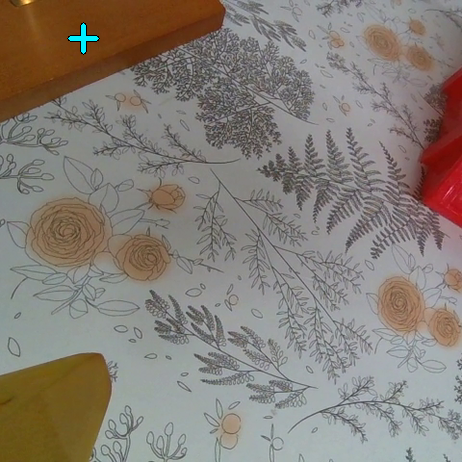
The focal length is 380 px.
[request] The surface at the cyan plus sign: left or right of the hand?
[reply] left
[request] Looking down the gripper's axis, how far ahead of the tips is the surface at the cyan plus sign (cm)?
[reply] 17.8 cm
